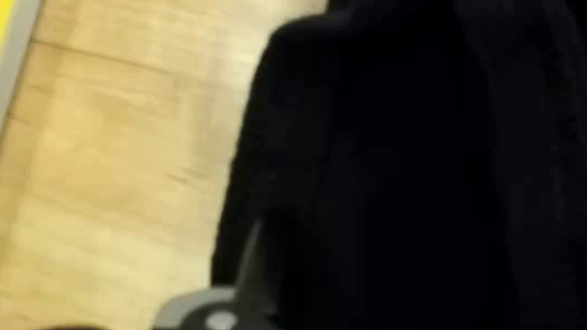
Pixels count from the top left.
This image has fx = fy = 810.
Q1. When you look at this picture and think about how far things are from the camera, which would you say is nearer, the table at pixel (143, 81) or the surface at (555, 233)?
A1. the surface at (555, 233)

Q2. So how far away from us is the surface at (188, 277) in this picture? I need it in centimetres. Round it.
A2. ~20 cm

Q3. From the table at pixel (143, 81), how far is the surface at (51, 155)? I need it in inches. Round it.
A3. ~1 in

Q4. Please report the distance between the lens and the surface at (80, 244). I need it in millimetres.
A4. ~206 mm

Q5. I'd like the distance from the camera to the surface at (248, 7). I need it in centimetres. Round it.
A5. ~20 cm

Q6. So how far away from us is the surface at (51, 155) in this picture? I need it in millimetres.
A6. ~206 mm

